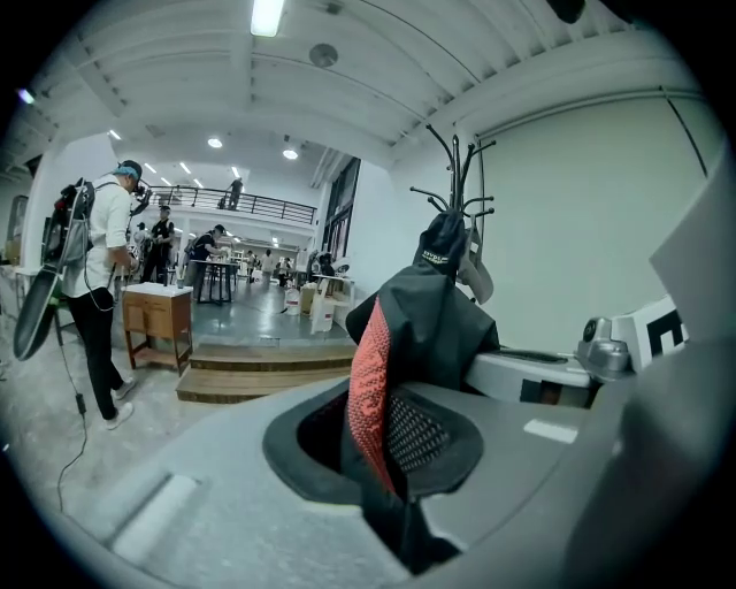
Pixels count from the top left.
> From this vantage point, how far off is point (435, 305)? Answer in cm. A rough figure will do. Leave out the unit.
10
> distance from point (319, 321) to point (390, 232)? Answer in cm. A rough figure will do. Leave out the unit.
147
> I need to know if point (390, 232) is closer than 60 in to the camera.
nope
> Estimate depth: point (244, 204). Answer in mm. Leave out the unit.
4941
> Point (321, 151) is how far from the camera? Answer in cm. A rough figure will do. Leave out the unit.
458
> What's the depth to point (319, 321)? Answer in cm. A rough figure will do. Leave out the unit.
224
